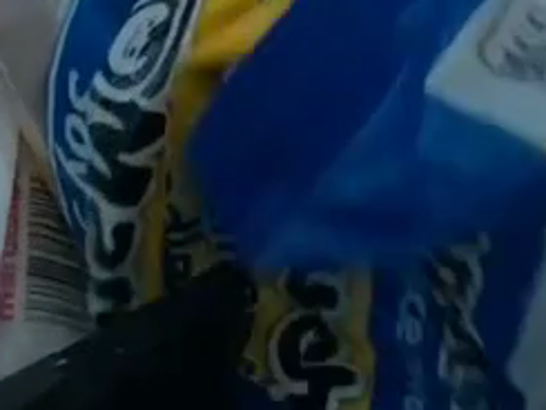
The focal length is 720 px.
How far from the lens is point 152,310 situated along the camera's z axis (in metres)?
0.09

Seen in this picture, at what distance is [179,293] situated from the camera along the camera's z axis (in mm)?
96

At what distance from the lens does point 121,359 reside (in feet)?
0.25

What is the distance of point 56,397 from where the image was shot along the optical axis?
7.0 centimetres

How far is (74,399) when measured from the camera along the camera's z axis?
0.229 ft

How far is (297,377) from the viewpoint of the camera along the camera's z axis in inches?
4.37

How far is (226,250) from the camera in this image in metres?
0.11

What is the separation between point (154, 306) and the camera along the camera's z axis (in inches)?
3.63
